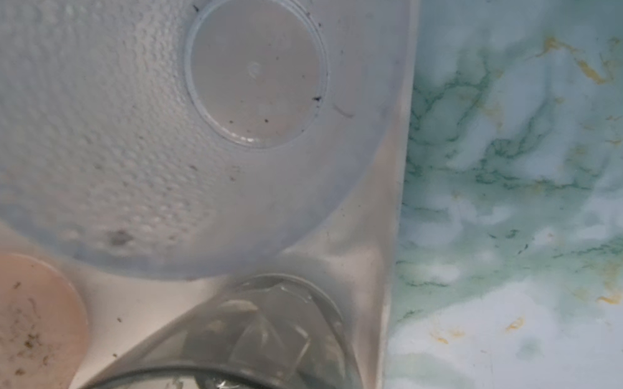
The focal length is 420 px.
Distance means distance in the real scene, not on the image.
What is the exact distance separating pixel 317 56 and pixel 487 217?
0.079 m

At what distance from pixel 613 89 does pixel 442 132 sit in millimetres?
61

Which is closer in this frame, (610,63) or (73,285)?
(610,63)

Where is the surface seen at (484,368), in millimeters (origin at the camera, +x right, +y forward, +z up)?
(69, 154, -65)

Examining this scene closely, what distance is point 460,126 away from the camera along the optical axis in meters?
0.141

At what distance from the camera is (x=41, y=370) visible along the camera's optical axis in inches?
4.79

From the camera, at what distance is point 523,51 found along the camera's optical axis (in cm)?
13.6

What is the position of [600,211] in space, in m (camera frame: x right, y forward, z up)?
(0.107, 0.142, -0.006)

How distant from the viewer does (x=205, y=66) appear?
140 millimetres

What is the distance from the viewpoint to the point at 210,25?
13.9 centimetres

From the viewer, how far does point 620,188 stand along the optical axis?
0.140m

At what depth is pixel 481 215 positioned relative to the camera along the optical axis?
5.71 inches

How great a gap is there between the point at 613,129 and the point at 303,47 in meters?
0.111

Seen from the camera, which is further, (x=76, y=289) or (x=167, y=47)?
(x=76, y=289)

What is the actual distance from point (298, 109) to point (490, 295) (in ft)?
0.311

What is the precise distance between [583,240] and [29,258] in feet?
0.641

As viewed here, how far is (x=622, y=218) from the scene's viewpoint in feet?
0.464

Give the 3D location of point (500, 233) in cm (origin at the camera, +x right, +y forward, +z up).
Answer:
(7.0, 14.6, -1.3)

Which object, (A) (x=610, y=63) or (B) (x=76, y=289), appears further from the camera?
(B) (x=76, y=289)

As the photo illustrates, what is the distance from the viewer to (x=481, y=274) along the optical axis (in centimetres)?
14.8
